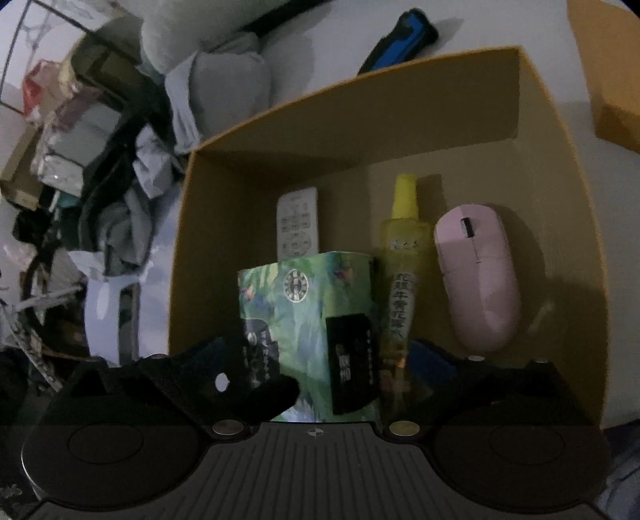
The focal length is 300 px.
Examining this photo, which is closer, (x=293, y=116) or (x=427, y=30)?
(x=293, y=116)

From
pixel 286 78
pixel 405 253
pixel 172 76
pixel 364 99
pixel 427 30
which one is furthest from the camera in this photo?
pixel 286 78

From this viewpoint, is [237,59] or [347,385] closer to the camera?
[347,385]

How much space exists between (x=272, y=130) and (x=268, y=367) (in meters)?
0.18

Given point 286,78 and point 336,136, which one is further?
point 286,78

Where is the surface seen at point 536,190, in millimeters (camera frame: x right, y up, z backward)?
(176, 62, -190)

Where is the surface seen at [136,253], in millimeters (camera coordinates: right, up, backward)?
(-331, 26, -474)

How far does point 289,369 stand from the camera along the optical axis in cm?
17.9

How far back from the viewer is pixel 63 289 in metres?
1.04

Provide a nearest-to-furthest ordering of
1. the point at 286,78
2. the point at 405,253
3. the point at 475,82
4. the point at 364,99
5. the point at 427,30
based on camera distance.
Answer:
the point at 475,82
the point at 364,99
the point at 405,253
the point at 427,30
the point at 286,78

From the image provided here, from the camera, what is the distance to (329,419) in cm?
15.7

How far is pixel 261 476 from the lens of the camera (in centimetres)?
4.3

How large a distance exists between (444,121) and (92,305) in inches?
32.77

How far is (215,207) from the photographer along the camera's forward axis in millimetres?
271

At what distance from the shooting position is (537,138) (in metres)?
0.15

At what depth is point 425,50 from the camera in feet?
0.95

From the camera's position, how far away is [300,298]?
17.4 centimetres

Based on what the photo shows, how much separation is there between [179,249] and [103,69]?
4.616 ft

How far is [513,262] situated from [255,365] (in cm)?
21.1

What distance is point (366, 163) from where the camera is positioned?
281mm

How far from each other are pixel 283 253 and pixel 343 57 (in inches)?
12.14

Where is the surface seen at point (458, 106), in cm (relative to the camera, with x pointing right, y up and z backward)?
(10.6, 12.2, -18.6)

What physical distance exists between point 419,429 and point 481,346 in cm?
16.9
